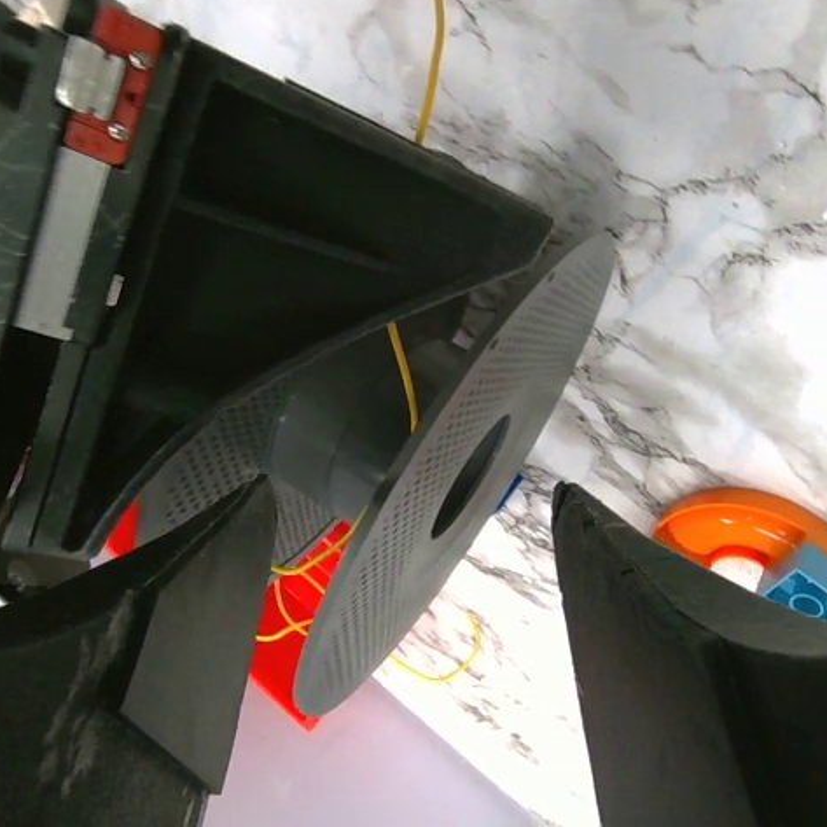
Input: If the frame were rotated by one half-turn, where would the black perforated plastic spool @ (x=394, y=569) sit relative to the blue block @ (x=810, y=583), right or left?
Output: Right
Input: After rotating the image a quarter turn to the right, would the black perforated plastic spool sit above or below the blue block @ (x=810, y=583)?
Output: Above
